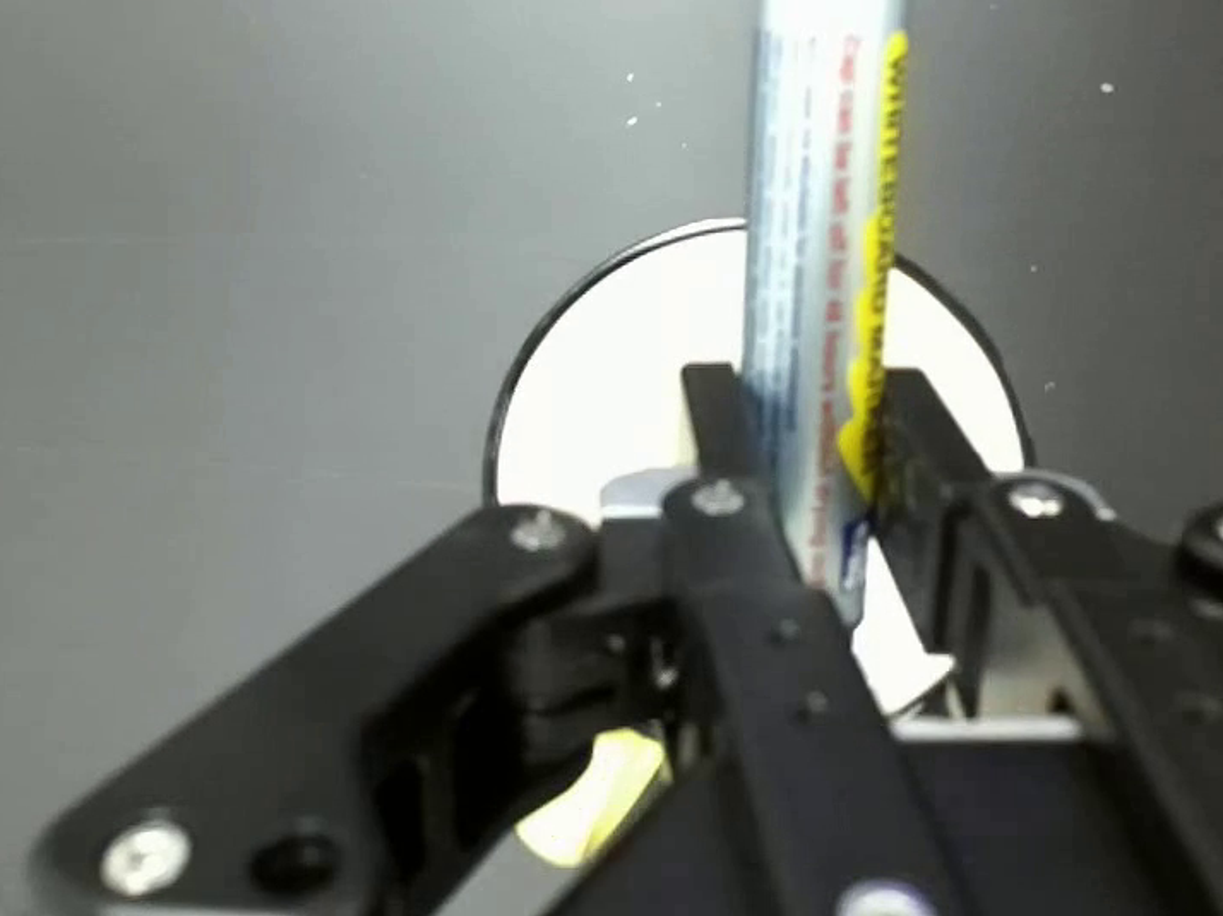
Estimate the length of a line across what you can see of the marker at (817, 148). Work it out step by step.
Real span ≈ 1.7 cm
Endpoints: (751, 146), (898, 151)
Span in pixels = √((898 - 751)² + (151 - 146)²) = 147 px
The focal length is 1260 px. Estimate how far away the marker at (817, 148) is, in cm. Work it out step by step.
Distance = focal length · real span / span in pixels = 1260 · 1.7 / 147 = 14.6 cm
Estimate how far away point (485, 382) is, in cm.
32.3
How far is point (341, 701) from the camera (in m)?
0.10
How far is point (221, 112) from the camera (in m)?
0.36
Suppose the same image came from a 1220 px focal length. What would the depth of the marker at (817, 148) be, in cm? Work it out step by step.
Distance = focal length · real span / span in pixels = 1220 · 1.7 / 147 = 14.1 cm
